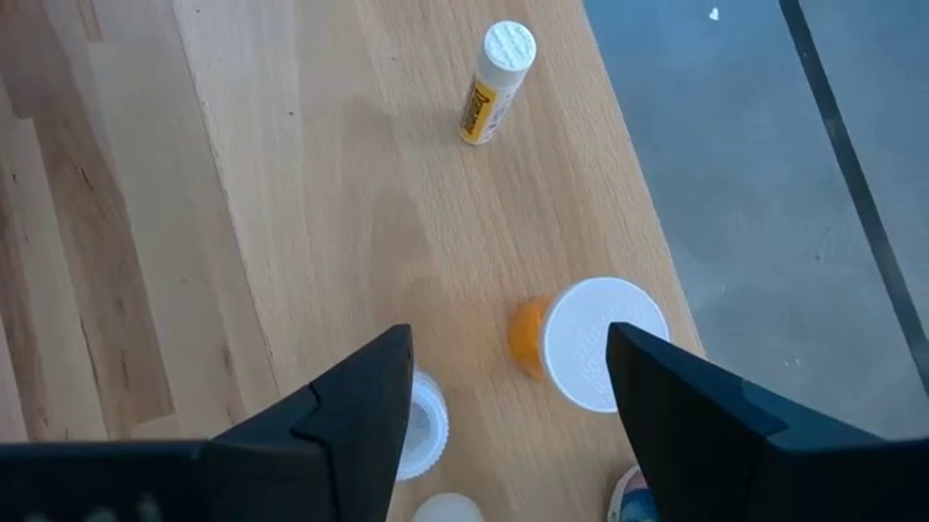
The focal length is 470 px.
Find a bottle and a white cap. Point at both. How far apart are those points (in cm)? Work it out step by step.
Bottle: pixel (508, 48), depth ≈ 15.8 cm
White cap: pixel (604, 299), depth ≈ 16.1 cm
Offset across the image ≈ 9.1 cm
Depth offset = 16.1 - 15.8 = 0.3 cm
Total distance = sqrt(offset across the image^2 + depth offset^2) = sqrt(9.1^2 + 0.3^2) = 9.1 cm
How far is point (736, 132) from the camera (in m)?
1.39
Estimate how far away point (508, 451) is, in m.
0.21
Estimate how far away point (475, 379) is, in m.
0.21
